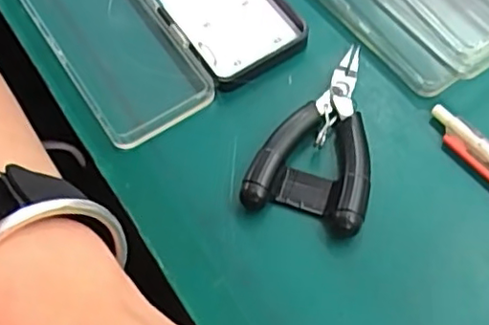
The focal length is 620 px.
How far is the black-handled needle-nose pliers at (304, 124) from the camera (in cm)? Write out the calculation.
Edge pixels: (351, 46), (350, 237)
True size parallel to the image plane ≈ 8.8 cm
Apparent size = √((351 - 350)² + (237 - 46)²) = 191 px
Depth = focal length × true size / apparent size = 620 × 8.8 / 191 = 28.6 cm
